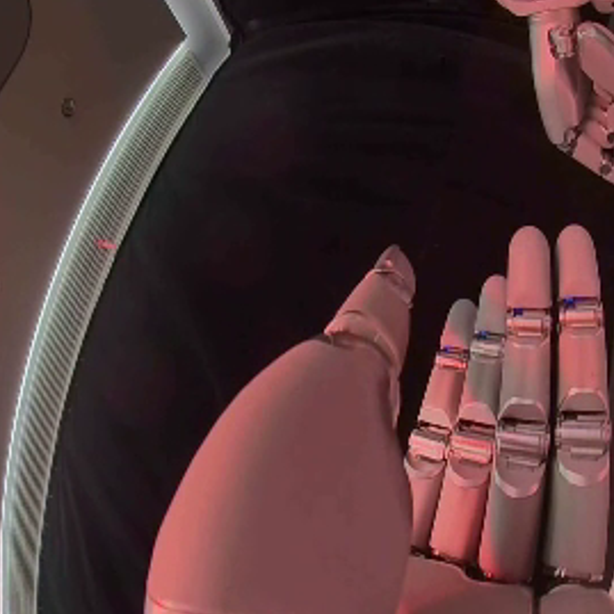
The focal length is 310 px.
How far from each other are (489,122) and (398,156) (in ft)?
0.744

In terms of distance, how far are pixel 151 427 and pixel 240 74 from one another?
970 mm

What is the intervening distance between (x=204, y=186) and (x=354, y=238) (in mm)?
520

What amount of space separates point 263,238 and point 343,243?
7.93 inches

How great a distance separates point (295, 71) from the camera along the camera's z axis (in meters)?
0.915

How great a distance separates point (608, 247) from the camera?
0.483 metres

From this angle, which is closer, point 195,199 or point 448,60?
point 448,60

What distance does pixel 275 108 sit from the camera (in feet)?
2.927

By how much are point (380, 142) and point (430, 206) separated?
0.628ft

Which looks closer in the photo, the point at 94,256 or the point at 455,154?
the point at 455,154

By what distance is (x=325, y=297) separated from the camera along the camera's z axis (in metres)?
0.633

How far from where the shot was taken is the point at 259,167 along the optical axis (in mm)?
834

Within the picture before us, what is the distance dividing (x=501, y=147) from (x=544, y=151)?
3.91 inches

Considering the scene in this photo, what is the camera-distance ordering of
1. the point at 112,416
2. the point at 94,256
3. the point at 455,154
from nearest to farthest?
the point at 455,154, the point at 112,416, the point at 94,256

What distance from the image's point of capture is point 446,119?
0.651 meters

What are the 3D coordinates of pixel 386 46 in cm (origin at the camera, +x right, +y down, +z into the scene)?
(20.0, -61.7, 80.1)

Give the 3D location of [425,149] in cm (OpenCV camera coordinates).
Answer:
(25.0, -29.0, 64.6)

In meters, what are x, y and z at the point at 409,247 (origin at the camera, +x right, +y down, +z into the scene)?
(0.196, -0.096, 0.594)

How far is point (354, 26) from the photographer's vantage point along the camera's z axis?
0.889 m

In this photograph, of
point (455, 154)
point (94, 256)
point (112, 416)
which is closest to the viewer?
point (455, 154)

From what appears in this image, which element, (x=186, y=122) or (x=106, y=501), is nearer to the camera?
(x=106, y=501)

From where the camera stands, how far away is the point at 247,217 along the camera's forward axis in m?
0.792

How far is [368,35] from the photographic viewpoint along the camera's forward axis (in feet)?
2.782
